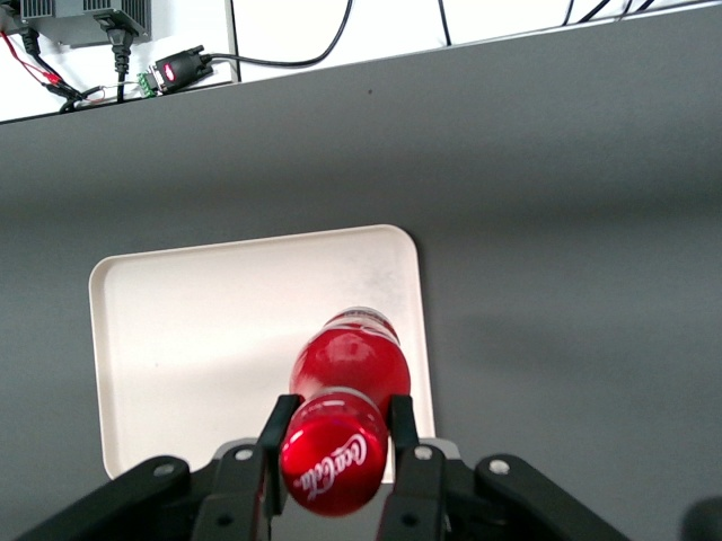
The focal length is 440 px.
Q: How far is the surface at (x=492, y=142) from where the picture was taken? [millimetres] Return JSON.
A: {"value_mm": 443}
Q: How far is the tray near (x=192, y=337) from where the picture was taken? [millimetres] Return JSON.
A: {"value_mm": 489}
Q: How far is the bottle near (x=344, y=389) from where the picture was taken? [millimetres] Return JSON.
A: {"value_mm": 127}
